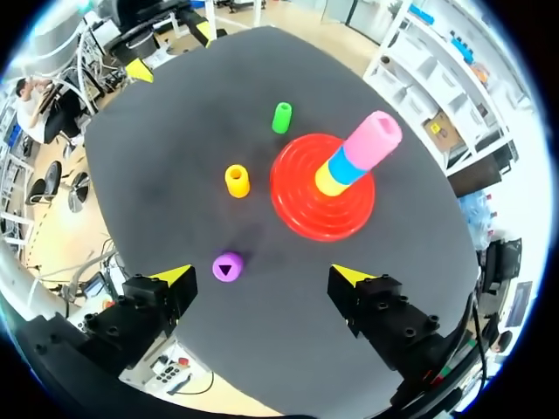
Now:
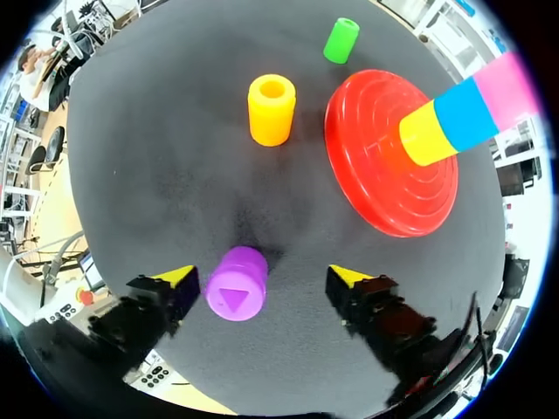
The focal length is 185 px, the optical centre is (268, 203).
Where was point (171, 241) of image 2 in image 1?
[188, 253]
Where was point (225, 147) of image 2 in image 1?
[215, 199]
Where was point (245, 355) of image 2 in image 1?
[236, 324]
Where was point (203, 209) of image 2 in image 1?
[206, 233]
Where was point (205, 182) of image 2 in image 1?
[206, 219]
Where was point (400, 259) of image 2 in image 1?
[328, 255]
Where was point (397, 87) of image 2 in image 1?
[319, 145]
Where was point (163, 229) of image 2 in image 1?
[183, 246]
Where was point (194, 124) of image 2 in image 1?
[196, 185]
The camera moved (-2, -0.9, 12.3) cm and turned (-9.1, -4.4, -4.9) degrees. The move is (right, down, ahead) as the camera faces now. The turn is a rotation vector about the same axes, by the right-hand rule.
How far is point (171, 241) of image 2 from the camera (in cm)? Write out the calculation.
Same point in image 1: (188, 253)
Lens distortion: too large to triangulate
Estimated depth ≈ 13.5 cm
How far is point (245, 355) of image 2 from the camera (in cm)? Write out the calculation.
Same point in image 1: (236, 324)
Lens distortion: too large to triangulate
Estimated depth ≈ 12.8 cm
